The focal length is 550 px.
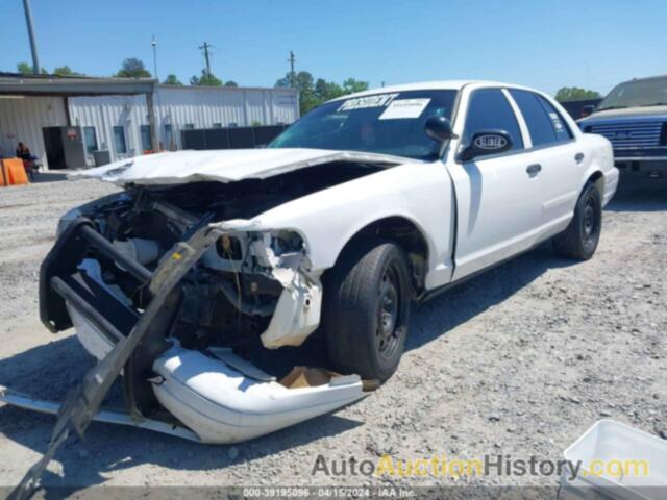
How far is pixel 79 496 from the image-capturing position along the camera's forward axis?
2352 mm

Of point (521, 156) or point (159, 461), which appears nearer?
point (159, 461)

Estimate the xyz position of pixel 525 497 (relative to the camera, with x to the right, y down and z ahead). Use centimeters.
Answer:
(80, 103, 229)

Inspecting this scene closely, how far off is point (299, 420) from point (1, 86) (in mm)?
17878

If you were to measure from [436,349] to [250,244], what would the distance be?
170 cm

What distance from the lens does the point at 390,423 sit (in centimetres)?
283

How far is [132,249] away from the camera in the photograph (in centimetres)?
325

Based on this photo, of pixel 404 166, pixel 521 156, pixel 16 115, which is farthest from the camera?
pixel 16 115

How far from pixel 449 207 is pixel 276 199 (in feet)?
3.62

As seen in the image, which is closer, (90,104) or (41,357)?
(41,357)

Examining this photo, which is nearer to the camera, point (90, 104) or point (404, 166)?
point (404, 166)

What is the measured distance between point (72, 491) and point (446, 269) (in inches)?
92.9

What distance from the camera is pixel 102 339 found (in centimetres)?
268

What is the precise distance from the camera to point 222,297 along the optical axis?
9.41 ft

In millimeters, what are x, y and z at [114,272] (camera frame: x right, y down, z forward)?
(-1281, 131, 3207)

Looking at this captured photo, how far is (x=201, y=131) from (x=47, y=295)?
2331cm

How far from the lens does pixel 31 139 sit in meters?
23.0

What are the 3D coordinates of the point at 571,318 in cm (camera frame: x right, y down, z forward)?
(181, 52, 418)

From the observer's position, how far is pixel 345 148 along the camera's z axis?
386 cm

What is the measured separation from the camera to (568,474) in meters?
2.09

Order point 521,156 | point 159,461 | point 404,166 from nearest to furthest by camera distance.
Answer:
1. point 159,461
2. point 404,166
3. point 521,156

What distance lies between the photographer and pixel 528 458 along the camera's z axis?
2.52m

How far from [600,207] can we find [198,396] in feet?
15.9
